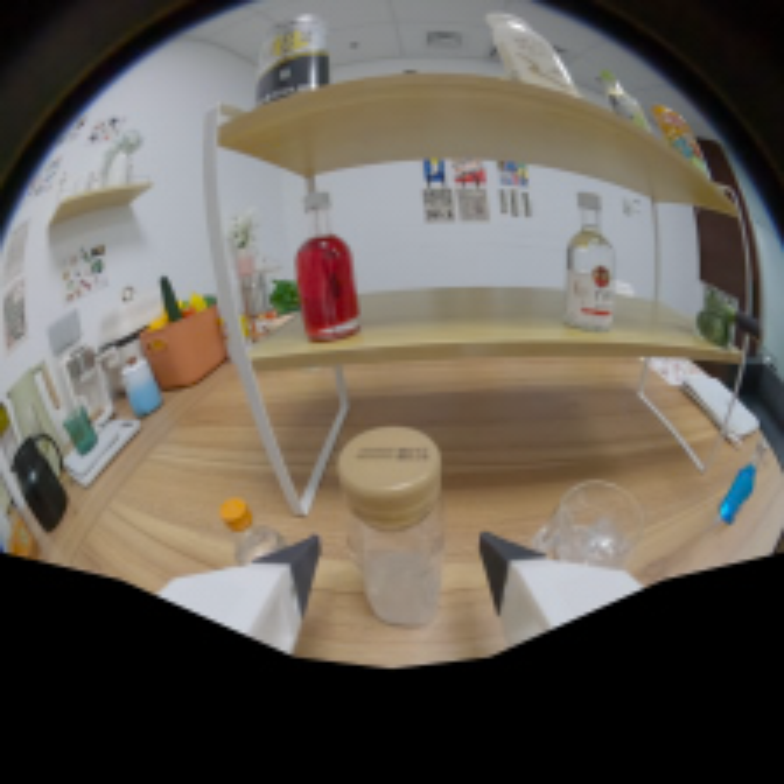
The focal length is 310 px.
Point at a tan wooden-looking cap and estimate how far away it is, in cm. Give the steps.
Location: (390, 477)
Endpoints: (341, 477), (439, 477)
Apparent size = 439 - 341 = 98 px
Actual size ~ 3.4 cm
Depth = focal length * actual size / apparent size = 310 * 3.4 / 98 = 10.8 cm
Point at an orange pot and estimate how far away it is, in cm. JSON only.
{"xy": [183, 351], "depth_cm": 53.9}
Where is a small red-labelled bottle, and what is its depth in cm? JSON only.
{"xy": [323, 264], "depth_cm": 17.2}
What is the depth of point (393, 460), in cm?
10.9
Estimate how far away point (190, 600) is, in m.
0.056
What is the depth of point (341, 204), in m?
1.687
